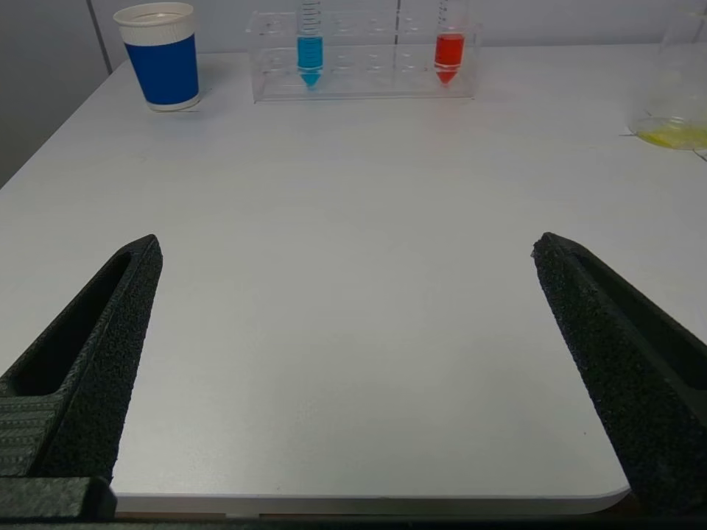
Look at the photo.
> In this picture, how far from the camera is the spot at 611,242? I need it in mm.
344
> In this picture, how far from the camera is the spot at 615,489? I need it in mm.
215
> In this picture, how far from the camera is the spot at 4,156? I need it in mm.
788
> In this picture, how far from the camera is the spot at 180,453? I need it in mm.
221
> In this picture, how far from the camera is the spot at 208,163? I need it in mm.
421
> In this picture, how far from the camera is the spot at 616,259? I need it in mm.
331
